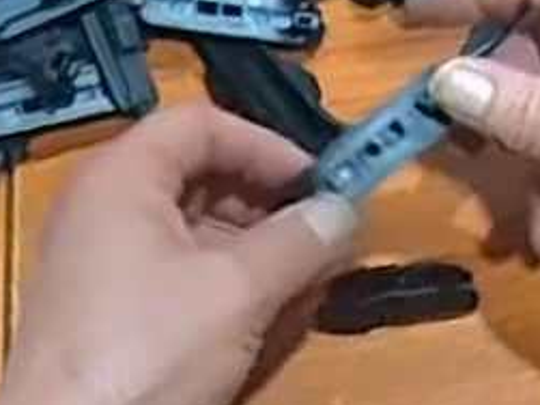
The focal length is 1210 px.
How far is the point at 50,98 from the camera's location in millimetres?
442

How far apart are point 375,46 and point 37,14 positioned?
12.8 cm

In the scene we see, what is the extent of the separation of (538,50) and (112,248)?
0.154m

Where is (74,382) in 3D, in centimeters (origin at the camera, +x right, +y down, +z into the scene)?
(-4.7, 4.3, 29.2)

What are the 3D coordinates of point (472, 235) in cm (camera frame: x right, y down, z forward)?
(7.1, 1.2, 42.5)

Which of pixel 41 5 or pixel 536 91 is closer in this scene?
pixel 536 91

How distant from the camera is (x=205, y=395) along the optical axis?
307mm

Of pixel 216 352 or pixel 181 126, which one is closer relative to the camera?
pixel 216 352

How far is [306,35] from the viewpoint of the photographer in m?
0.462

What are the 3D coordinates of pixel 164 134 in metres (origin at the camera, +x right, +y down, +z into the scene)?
(-0.030, -0.020, 0.352)

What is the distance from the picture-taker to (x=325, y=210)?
1.170ft

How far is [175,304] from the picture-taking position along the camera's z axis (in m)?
0.308

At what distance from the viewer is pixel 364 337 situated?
1.343 ft

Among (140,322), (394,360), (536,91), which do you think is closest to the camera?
(140,322)

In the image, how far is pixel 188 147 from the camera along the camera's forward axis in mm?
355

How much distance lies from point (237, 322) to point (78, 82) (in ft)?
0.534

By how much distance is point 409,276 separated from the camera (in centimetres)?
41.2

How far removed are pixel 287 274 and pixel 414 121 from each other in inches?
2.89

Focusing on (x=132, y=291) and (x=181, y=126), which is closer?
(x=132, y=291)

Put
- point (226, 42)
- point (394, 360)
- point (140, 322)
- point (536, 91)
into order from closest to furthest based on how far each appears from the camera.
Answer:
point (140, 322)
point (536, 91)
point (394, 360)
point (226, 42)

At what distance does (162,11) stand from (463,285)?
0.153m

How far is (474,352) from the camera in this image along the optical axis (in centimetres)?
40.5

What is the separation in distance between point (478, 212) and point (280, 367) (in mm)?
91
